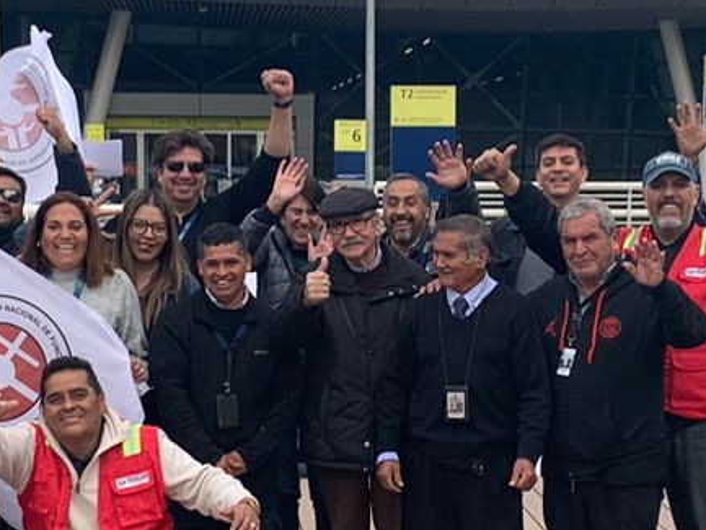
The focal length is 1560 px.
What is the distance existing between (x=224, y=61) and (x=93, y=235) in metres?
34.0

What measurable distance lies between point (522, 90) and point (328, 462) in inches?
1375

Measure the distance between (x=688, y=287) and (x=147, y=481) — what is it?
1960 mm

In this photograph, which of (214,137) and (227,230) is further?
(214,137)

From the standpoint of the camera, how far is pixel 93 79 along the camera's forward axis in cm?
3771

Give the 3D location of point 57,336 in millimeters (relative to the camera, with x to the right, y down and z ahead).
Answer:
(-983, 244, 5249)

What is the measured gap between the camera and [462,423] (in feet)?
16.3

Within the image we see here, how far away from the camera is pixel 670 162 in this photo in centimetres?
560

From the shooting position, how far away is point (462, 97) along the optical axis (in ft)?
130

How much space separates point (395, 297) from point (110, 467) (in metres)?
1.13

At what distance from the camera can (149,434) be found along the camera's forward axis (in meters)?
4.89

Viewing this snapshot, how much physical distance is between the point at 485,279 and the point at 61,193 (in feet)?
5.27

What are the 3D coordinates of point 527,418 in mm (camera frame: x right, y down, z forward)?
(564, 494, 4975)

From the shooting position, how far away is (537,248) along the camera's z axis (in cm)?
569

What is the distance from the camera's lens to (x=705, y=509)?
5231 millimetres

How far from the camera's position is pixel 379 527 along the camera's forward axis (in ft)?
17.7

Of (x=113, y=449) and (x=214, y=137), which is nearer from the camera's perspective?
(x=113, y=449)

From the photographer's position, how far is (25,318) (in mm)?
5250

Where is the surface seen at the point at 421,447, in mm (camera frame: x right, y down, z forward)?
(228, 602, 5098)

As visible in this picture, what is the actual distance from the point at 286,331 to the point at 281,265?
2.11 ft

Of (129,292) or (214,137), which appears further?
(214,137)
